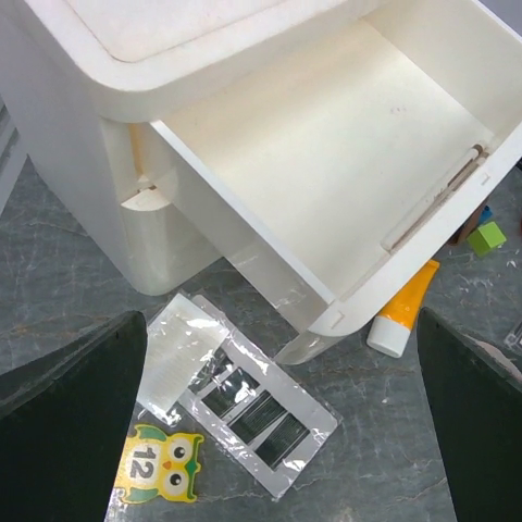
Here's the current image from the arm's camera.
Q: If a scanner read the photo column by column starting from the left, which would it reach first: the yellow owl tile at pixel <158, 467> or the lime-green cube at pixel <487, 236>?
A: The yellow owl tile.
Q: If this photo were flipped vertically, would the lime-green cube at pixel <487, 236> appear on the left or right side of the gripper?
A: Right.
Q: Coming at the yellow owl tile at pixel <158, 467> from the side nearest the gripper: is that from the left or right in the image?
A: Right.
